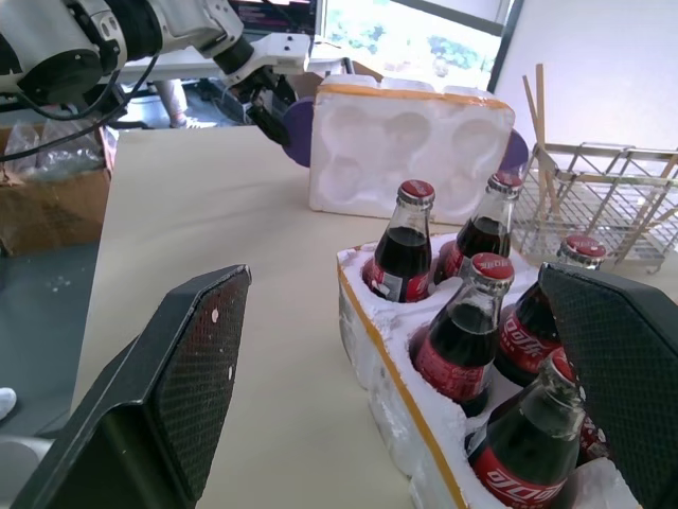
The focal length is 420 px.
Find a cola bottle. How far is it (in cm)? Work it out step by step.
Pixel: (456, 355)
Opposite edges: (430, 324), (498, 338)
Apparent span = sqrt((498 - 430)^2 + (338 - 324)^2) = 69 px
Physical span: about 4.4 cm
Depth = focal length * physical span / apparent span = 420 * 4.4 / 69 = 26.8 cm
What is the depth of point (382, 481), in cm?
33.0
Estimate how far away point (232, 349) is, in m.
0.087
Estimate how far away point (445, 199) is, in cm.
57.9
